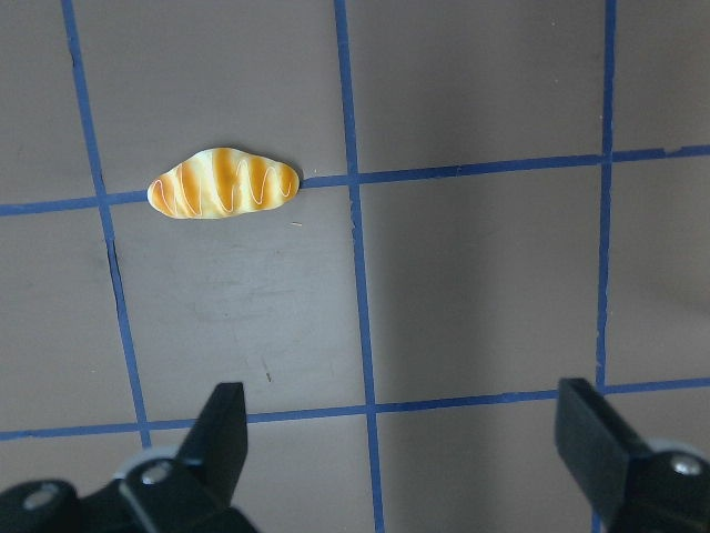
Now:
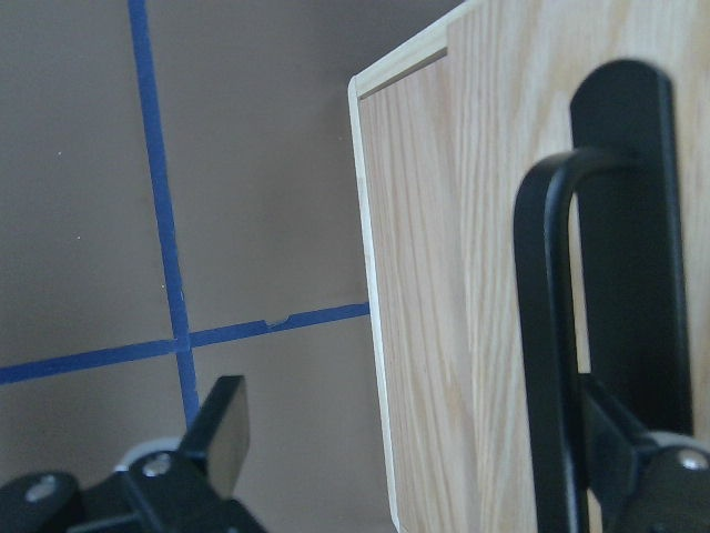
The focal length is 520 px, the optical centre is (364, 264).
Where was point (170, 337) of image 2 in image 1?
[599, 153]
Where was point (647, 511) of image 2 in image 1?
on the gripper
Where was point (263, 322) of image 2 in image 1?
[662, 150]
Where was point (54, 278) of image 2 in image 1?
[539, 106]
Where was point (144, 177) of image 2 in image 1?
[601, 40]
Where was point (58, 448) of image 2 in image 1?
[525, 216]
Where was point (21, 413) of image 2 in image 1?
[509, 191]
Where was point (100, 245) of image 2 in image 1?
[567, 87]
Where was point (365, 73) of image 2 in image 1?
out of view
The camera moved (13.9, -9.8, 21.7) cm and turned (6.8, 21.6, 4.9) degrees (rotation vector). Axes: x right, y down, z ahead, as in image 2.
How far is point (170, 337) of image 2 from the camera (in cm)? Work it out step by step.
In image 1: (599, 153)
Lens distortion: small
With the camera's turn undone = (599, 153) rotated by (-6.8, -21.6, -4.9) degrees = (380, 214)
Shift in x = 380 - 170 = 210 px
Pixels from centre = 380 - 364 = 16 px
Depth = (focal length × move right - pixels from centre × move ahead) / shift = (520 × 13.9 - 16 × 21.7) / 210 = (7228 - 347.2) / 210 = 6880.8 / 210 = 32.8 cm
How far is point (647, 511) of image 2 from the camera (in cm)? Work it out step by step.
In image 1: it moves with the camera, so can't triangulate
Depth by eye ≈ 8.1 cm
